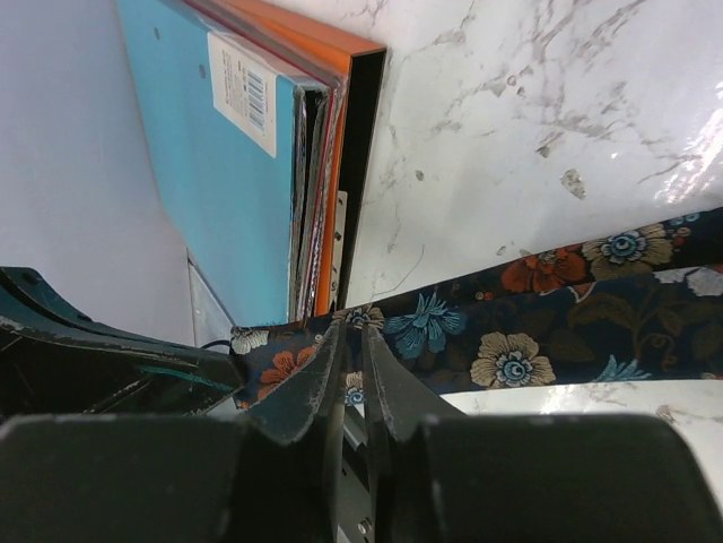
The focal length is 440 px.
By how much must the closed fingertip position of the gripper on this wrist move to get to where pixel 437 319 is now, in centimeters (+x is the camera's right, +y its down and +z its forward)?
(2.9, -0.4, 0.5)

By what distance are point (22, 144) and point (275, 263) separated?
0.315 metres

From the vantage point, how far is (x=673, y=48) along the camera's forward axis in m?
0.119

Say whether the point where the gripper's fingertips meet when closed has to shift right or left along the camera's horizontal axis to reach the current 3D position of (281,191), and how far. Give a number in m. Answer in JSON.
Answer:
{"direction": "left", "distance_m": 0.038}

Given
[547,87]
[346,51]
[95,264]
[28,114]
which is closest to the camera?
[547,87]

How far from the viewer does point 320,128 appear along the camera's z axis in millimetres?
208

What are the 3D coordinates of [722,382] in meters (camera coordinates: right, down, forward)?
(0.108, 0.033, 0.131)

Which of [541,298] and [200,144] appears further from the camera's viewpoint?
[200,144]

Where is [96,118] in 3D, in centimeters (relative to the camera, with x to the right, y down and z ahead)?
(-25.9, -15.2, 43.1)

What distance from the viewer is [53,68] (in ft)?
1.272

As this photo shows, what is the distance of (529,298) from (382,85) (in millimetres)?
129

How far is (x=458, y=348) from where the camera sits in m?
0.150

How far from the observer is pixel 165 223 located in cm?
54.4

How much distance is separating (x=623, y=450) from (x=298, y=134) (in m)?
0.194

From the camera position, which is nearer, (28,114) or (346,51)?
(346,51)

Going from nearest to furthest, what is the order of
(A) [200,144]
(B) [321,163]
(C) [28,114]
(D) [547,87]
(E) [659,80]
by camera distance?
(E) [659,80] < (D) [547,87] < (B) [321,163] < (A) [200,144] < (C) [28,114]

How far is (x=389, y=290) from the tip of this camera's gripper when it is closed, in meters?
0.105

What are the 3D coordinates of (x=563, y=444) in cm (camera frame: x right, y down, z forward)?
(1.5, 1.3, 3.3)

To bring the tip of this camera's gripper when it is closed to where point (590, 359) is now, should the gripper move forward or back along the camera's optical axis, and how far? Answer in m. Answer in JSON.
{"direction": "back", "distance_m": 0.021}

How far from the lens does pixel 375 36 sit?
0.206 metres

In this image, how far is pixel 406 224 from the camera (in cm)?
22.5

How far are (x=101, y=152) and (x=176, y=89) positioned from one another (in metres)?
0.185

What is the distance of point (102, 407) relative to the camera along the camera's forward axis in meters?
0.173

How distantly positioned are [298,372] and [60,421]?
6.8 cm

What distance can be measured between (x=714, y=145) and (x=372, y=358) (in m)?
0.108

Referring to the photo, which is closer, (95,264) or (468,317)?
(468,317)

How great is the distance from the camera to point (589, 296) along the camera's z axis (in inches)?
5.07
